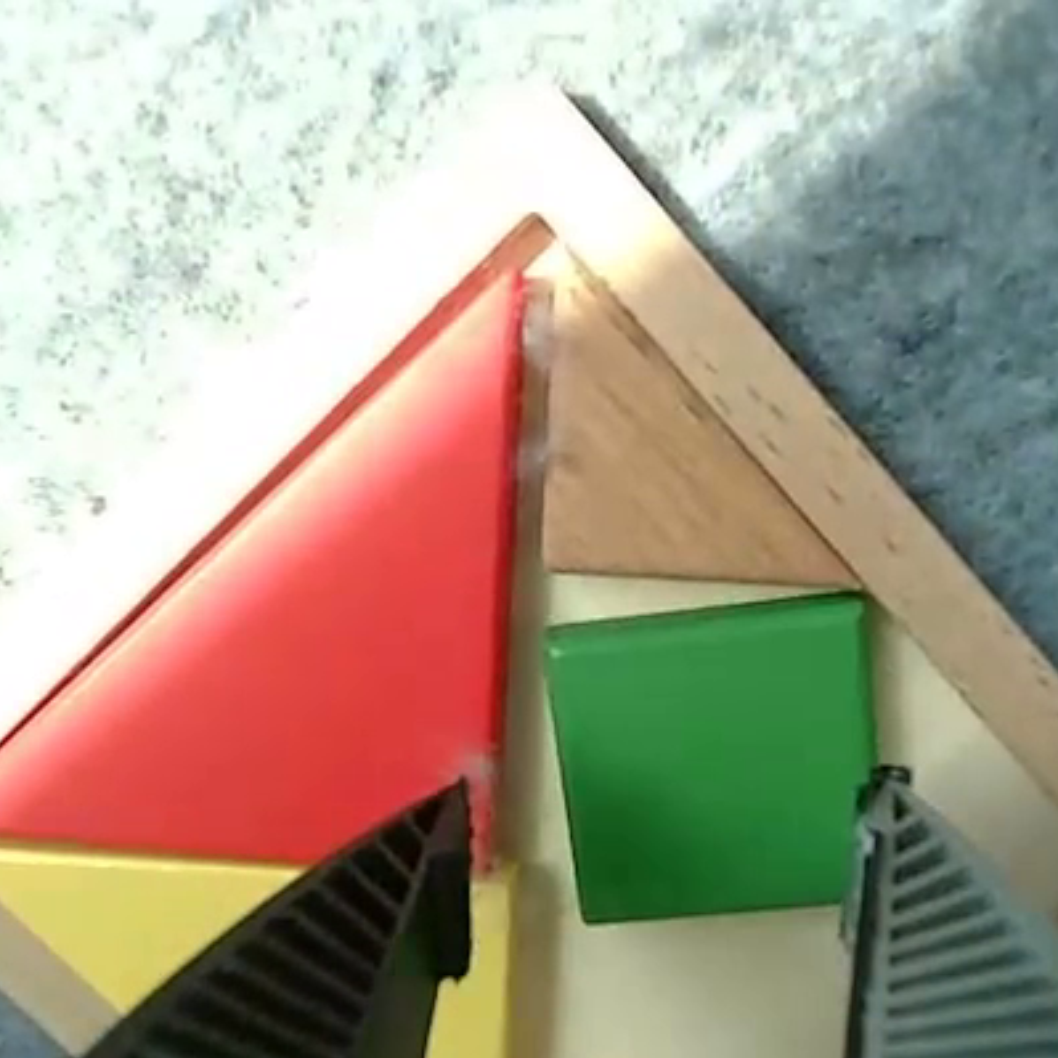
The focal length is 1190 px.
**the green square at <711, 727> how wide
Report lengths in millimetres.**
Roughly 34 mm.

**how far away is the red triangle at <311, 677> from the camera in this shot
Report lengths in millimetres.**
136 mm, roughly.

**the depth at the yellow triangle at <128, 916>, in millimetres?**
Maybe 146 mm.

